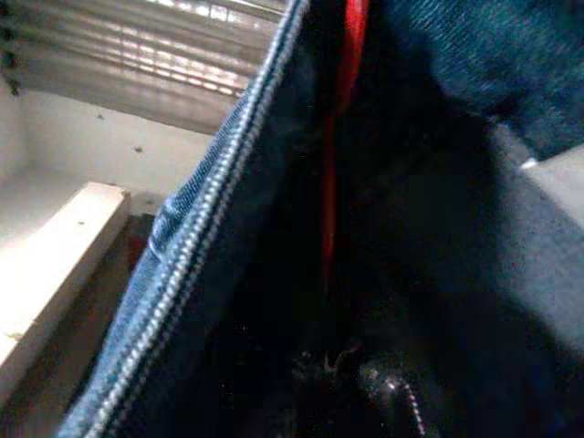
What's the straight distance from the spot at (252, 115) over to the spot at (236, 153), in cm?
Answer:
0.6 cm
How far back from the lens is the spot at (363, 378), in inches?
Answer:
2.3 in
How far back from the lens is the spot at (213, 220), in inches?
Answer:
2.2 in
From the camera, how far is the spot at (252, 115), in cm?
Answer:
5.7 cm
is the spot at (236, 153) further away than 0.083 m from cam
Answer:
Nope
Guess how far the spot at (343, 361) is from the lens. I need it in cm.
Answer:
6.1 cm
